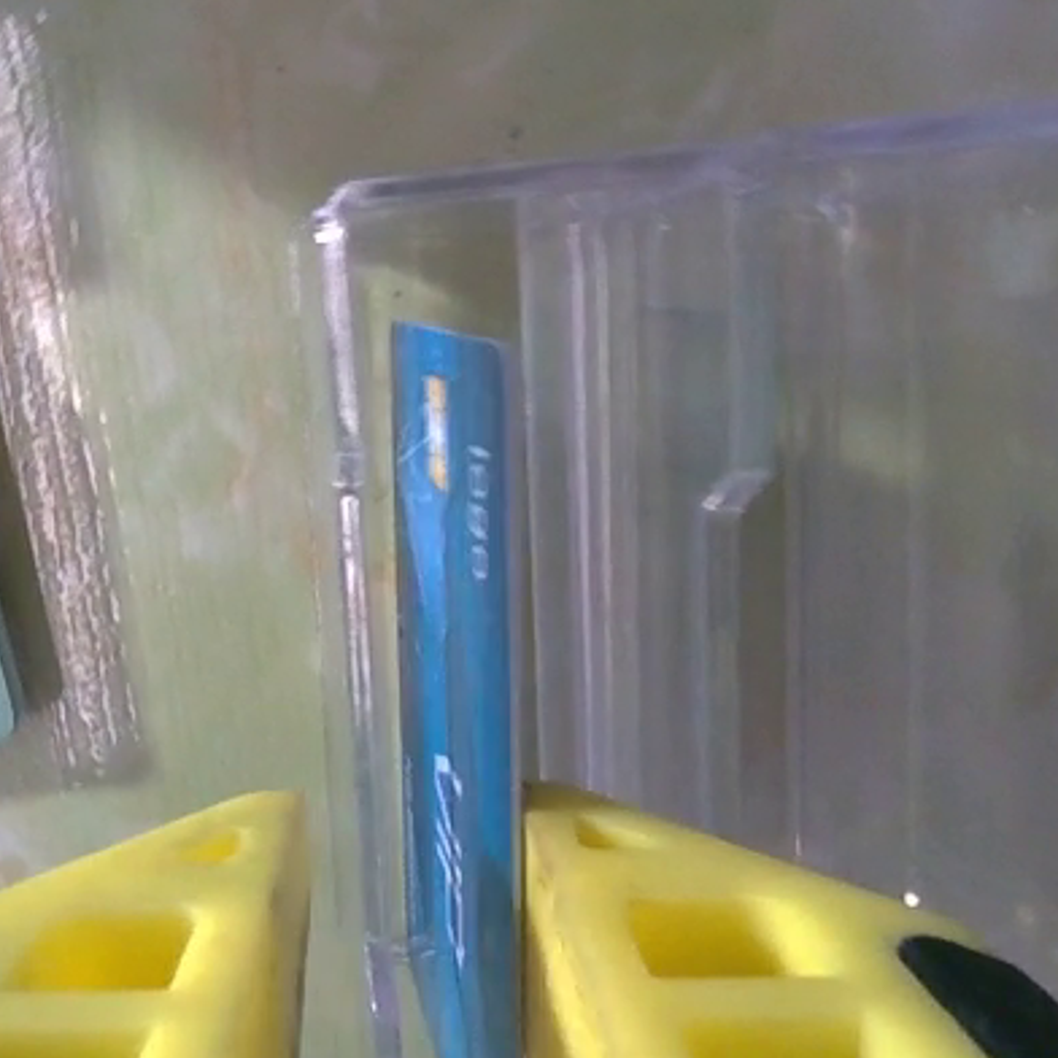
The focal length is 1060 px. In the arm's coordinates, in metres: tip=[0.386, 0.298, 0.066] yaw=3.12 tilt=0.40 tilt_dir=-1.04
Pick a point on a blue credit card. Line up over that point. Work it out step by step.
Blue credit card: pixel (449, 376)
Spot straight below the gripper: (407, 836)
Offset right in the image ≈ 0.006 m
Offset up in the image ≈ 0.041 m
Image right, in the arm's axes = (cos(yaw), sin(yaw)) = (cos(3.12), sin(3.12)) = (-1.000, 0.022)
Image up, in the arm's axes = (-sin(yaw), cos(yaw)) = (-0.022, -1.000)
Move = offset right × image right + offset up × image up = 0.006 × (-1.000, 0.022) + 0.041 × (-0.022, -1.000) = (-0.007, -0.041) m
New position = tip + move = (0.386, 0.298) + (-0.007, -0.041) = (0.379, 0.257) m
Length of the move = √((-0.007)² + (-0.041)²) = 0.042 m
Lined up already (within 0.02 m)? 0.042 ≥ 0.02, so no
